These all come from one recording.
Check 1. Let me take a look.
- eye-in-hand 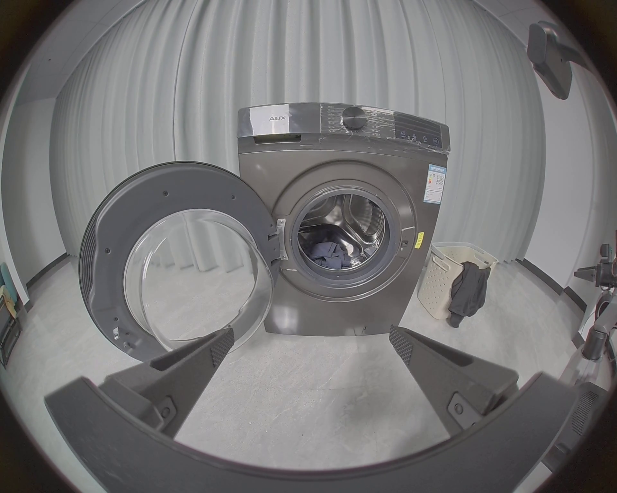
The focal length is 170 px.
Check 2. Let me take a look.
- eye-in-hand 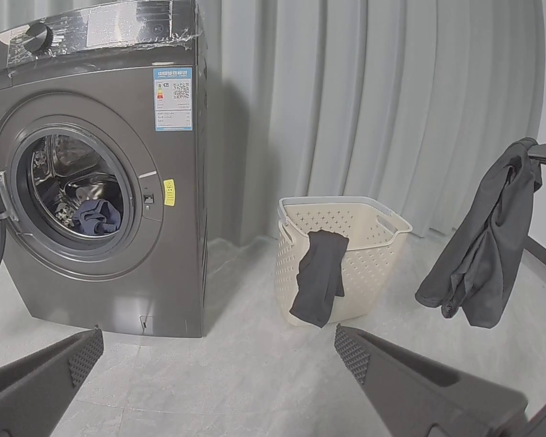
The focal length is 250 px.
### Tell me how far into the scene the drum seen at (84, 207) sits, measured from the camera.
22.1 in.

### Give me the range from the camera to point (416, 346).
29.8 in.

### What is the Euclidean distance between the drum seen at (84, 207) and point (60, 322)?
15.6 in.

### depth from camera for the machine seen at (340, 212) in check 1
28.6 in.

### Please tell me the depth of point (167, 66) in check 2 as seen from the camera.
13.6 in.

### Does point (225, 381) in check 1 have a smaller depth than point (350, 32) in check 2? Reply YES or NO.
YES.

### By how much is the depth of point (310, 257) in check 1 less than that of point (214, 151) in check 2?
11.6 in.

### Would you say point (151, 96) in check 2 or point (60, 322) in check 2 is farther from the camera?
Point (60, 322) in check 2.

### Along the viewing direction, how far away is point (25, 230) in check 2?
16.6 in.

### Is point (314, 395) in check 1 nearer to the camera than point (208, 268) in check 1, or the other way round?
Point (314, 395) in check 1.

